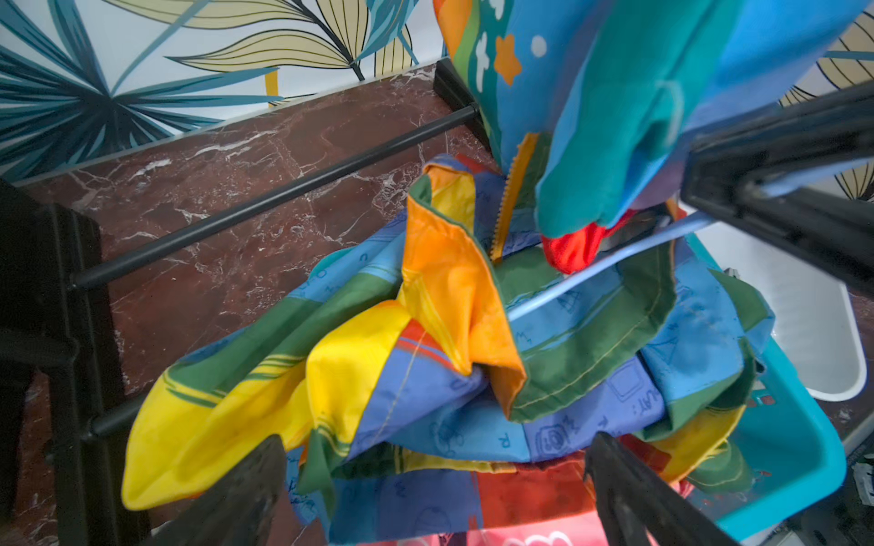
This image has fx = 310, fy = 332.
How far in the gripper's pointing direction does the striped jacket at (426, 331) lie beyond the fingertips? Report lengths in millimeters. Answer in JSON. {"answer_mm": 29}
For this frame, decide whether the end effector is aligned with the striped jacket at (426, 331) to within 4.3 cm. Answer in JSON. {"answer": true}
